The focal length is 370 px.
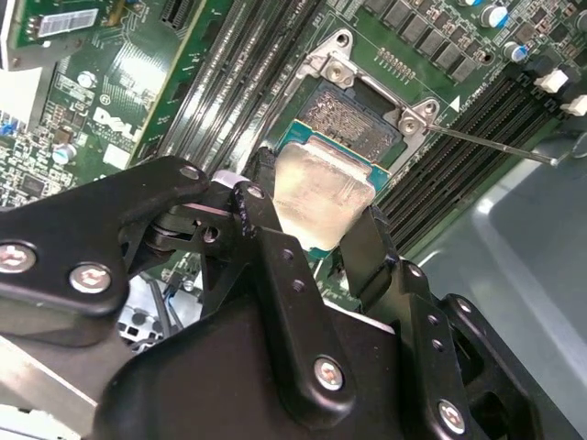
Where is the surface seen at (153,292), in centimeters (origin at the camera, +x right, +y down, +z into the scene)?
(-8.7, 4.7, 22.9)

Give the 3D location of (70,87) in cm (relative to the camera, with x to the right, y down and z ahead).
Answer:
(-10.9, -6.5, 17.8)

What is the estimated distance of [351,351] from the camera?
0.079m

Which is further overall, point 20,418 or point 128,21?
point 20,418

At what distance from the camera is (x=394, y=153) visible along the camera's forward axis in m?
0.195

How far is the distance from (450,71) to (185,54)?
121 mm

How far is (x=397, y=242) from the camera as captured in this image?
0.750ft

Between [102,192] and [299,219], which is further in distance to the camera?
[299,219]

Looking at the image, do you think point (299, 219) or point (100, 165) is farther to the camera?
point (100, 165)

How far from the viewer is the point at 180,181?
0.327 ft

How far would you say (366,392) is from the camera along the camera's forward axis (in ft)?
0.234

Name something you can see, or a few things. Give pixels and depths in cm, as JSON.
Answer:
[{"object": "thin metal locking lever", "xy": [495, 146], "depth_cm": 18.7}, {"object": "cpu", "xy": [323, 192], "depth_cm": 14.5}]

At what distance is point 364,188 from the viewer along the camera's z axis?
0.144 m

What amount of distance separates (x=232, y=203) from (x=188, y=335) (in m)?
0.054

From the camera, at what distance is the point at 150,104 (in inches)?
7.21

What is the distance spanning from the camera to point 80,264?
2.43 inches

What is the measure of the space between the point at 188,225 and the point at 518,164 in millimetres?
186

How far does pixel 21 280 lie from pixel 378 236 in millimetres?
108
